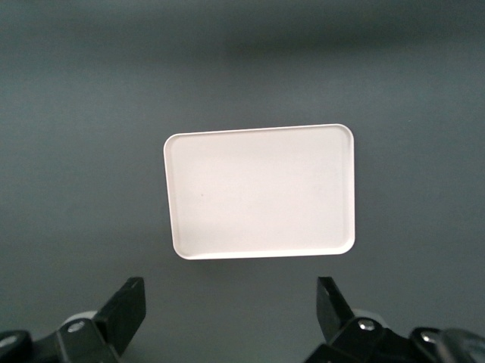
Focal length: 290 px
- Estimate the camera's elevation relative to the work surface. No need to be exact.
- It's 596 mm up.
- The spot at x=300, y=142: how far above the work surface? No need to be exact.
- Its height is 0 mm.
